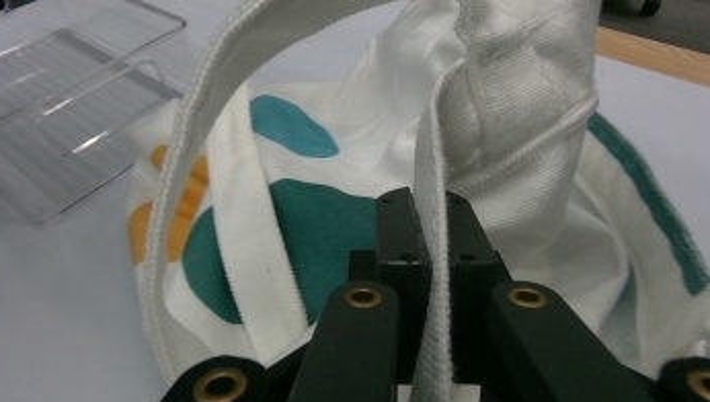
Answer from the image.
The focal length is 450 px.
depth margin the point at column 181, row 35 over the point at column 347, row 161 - 4.5 centimeters.
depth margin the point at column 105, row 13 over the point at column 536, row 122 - 37.8 centimeters.
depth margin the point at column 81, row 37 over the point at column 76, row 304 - 21.1 centimeters.
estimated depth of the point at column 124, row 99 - 39.0 centimeters.
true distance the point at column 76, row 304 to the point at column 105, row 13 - 38.3 centimeters.
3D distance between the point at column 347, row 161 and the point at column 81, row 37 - 37.2 centimeters.
